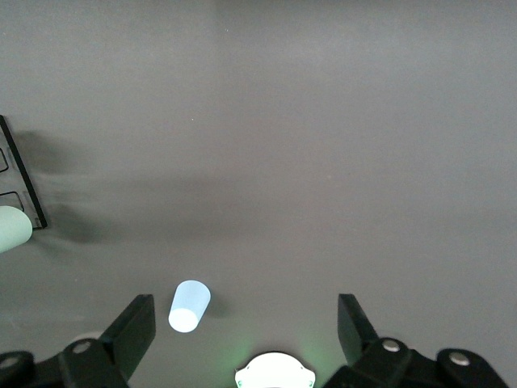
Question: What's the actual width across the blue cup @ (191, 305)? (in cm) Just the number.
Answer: 7.0

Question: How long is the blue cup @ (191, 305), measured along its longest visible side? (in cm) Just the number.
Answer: 10.5

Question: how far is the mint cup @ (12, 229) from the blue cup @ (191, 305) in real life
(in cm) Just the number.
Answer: 33.3

